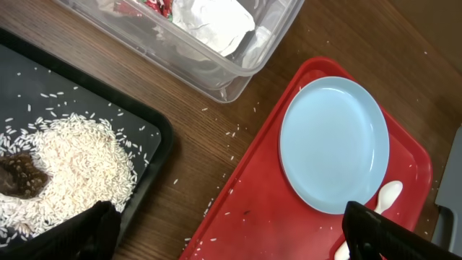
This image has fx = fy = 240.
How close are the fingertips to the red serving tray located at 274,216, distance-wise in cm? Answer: approx. 22.4 centimetres
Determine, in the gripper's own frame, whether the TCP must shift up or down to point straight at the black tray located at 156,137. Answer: down
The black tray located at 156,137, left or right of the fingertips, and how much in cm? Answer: left 8.3 centimetres
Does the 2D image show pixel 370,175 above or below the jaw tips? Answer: above
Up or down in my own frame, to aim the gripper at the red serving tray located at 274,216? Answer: down
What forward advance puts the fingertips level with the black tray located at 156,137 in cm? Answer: approx. 15.9 centimetres
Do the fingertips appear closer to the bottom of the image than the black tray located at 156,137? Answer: yes
